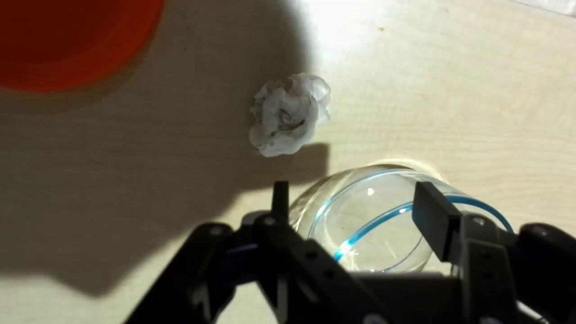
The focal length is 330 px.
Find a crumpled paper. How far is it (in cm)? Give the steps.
Pixel: (290, 115)
Edges: (252, 114), (330, 116)
Size in pixels = √((330 − 252)² + (116 − 114)²) = 78 px
Actual size ≈ 5.7 cm
Depth = focal length × actual size ÷ size in pixels = 330 × 5.7 ÷ 78 = 24.1 cm
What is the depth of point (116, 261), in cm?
26.0
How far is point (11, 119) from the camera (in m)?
0.206
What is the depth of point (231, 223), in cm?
26.6
